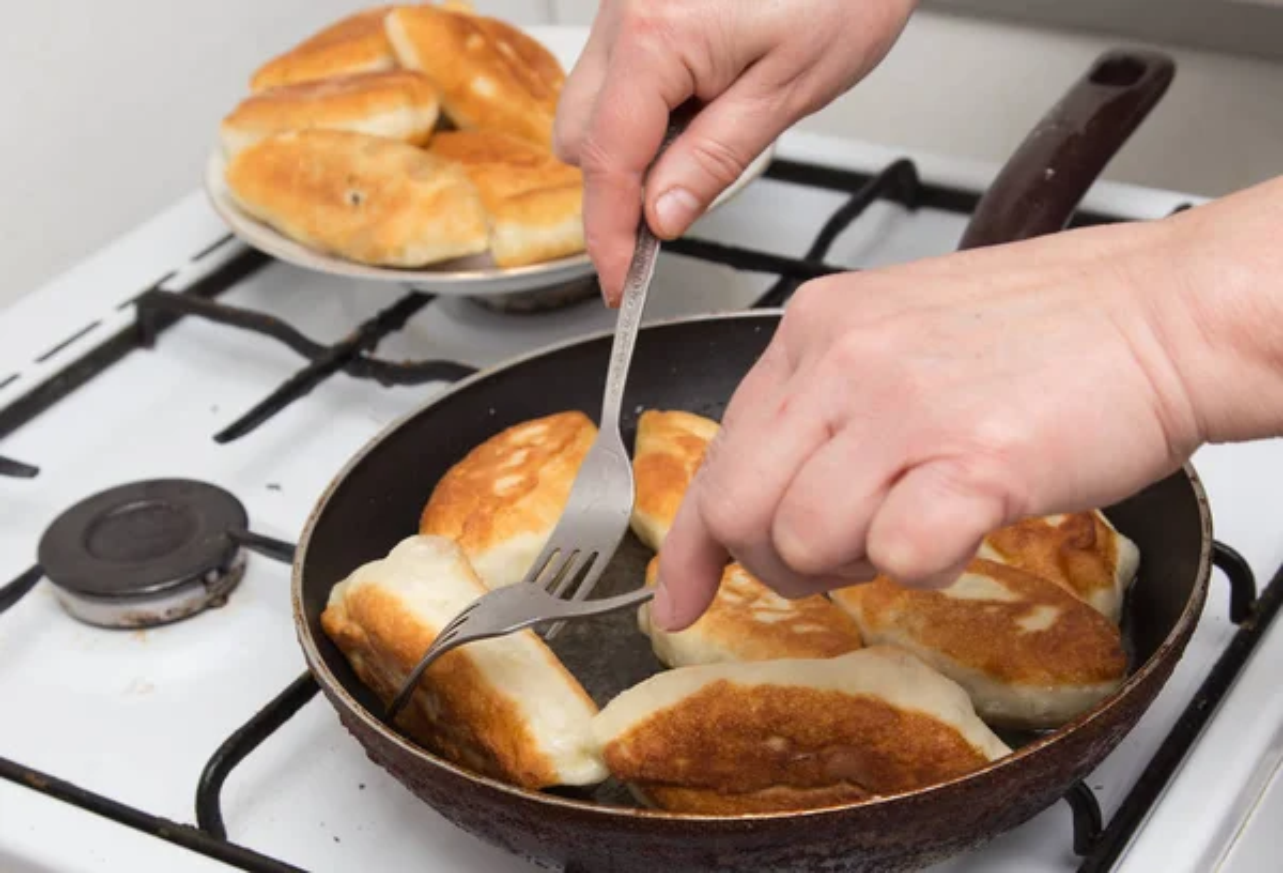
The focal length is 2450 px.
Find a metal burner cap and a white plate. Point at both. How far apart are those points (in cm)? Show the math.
Metal burner cap: at (144, 540), depth: about 82.0 cm
White plate: at (445, 270), depth: about 89.9 cm
Gap in the image plane: about 13.4 cm
Depth gap = 89.9 - 82.0 = 7.9 cm
Distance = sqrt(gap in the image plane^2 + depth gap^2) = sqrt(13.4^2 + 7.9^2) = 15.6 cm
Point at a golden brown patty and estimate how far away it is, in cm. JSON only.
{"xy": [790, 734], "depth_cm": 66.2}
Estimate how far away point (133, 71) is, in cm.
110.3
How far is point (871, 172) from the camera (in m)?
1.026
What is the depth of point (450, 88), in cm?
98.5
